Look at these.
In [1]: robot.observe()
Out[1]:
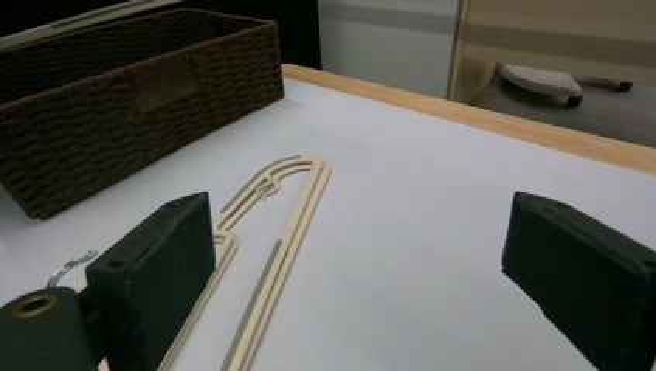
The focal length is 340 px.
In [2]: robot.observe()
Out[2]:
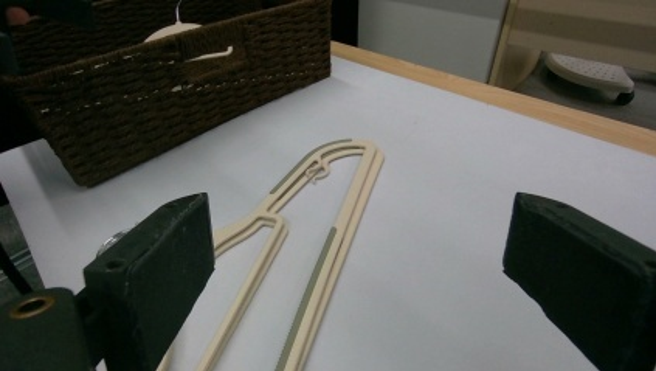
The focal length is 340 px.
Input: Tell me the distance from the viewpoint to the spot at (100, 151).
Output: About 354 millimeters.
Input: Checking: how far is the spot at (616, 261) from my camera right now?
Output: Depth: 64 millimeters.
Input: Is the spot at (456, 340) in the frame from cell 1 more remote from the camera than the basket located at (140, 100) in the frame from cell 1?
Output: No
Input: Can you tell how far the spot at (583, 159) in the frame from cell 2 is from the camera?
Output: 347 millimeters.
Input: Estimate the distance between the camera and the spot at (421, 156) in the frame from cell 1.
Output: It's 404 millimeters away.
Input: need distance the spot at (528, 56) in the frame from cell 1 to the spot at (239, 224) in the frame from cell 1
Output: Best guess: 1351 millimeters.
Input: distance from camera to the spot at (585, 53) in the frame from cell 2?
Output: Close to 1172 millimeters.
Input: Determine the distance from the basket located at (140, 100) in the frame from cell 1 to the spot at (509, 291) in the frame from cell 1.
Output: The distance is about 426 millimeters.
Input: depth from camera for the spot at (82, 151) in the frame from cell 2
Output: Looks like 343 millimeters.
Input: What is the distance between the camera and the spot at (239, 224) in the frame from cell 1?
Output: Around 341 millimeters.
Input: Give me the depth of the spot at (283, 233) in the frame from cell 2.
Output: Estimated at 301 millimeters.
